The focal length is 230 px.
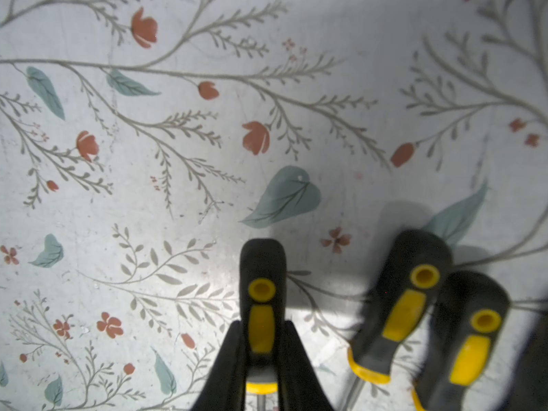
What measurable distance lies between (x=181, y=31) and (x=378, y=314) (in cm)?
12.2

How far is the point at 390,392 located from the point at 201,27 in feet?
0.544

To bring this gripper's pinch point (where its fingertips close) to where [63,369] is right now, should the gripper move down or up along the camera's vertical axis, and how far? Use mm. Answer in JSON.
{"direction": "down", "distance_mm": 50}

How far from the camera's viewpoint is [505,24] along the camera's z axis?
0.228 feet

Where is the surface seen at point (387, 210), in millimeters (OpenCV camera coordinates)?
(43, 2, 89)

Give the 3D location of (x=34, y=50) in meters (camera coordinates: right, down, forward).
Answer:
(-0.102, -0.061, 0.092)

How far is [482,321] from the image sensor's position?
0.081m

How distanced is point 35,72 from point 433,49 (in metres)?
0.156

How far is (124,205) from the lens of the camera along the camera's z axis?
0.105 metres

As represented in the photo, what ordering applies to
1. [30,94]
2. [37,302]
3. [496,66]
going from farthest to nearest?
[37,302] → [30,94] → [496,66]

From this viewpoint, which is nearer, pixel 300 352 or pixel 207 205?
pixel 300 352

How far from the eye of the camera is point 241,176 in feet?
0.306

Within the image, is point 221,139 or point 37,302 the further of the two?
point 37,302

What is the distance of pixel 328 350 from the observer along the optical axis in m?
0.110

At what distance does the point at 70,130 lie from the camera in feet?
0.325

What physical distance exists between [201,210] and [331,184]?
0.183 ft

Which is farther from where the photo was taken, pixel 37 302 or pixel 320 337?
pixel 37 302

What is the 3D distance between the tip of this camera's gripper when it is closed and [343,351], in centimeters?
4.0

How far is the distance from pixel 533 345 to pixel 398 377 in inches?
2.00

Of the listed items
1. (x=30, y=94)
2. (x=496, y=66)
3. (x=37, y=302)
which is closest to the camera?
(x=496, y=66)

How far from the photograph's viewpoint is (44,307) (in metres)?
0.132

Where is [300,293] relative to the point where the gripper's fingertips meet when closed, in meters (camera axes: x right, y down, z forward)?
(0.015, -0.012, 0.008)

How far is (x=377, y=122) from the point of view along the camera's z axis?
0.266 ft

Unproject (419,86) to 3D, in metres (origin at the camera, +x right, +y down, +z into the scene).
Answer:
(0.047, -0.036, 0.077)

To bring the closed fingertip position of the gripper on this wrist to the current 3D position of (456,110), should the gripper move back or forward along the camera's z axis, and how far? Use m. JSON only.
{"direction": "back", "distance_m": 0.019}

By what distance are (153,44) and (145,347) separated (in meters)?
0.141

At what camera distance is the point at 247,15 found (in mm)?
78
